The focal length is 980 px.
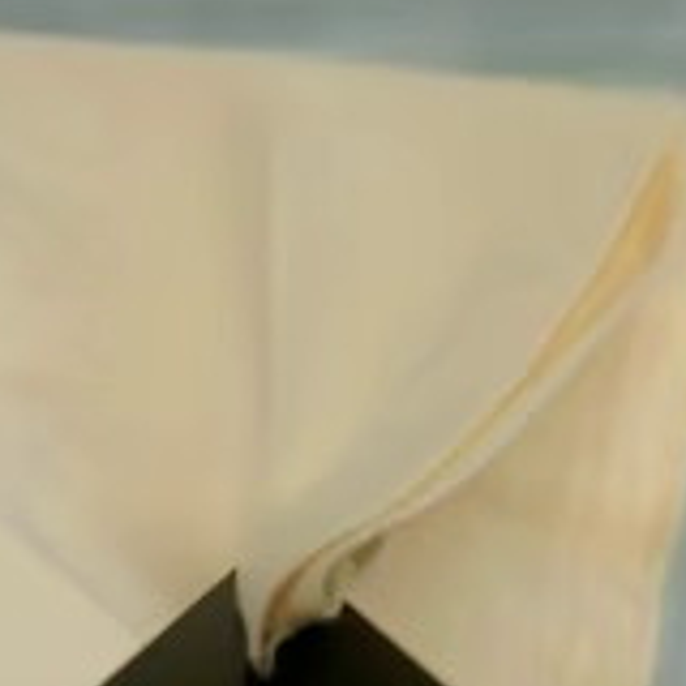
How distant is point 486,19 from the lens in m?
0.232

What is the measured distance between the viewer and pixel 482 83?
238 mm

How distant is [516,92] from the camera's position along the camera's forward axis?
0.771 feet

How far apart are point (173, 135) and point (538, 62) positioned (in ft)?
0.307

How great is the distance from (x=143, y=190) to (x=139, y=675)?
15.6 centimetres

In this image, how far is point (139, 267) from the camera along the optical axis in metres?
0.260

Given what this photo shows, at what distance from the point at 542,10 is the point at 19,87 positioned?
14.0 centimetres

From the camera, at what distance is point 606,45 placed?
223 mm

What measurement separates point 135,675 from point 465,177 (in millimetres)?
149

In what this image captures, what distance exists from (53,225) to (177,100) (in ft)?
0.155

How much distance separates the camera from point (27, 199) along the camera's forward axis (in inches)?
10.43

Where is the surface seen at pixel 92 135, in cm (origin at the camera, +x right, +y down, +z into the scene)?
(-6.8, -5.6, 26.4)

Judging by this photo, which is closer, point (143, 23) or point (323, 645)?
point (323, 645)

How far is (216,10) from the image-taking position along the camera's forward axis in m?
0.260

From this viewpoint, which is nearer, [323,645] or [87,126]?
[323,645]

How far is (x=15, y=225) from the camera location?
266 mm

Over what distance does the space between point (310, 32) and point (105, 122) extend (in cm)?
6.0

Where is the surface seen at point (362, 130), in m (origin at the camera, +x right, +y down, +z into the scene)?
(0.005, -0.053, 0.249)

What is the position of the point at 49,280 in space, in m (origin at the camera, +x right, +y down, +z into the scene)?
(-0.080, -0.017, 0.264)

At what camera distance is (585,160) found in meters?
0.231
